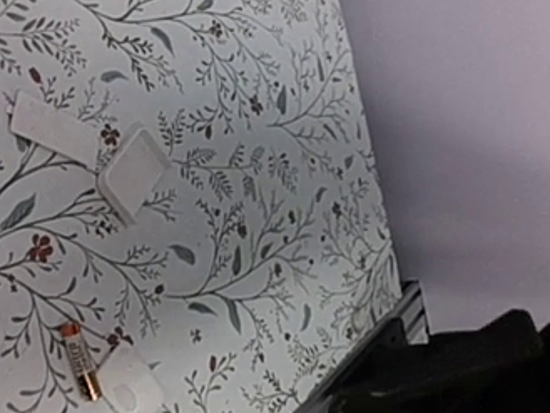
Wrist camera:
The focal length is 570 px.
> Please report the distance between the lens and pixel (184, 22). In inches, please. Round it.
16 in
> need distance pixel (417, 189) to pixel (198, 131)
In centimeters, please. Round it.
42 cm
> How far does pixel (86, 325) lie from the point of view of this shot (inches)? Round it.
12 in
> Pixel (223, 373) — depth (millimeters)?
392 mm
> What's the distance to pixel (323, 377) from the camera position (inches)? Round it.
20 in
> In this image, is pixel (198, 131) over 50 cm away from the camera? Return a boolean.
false
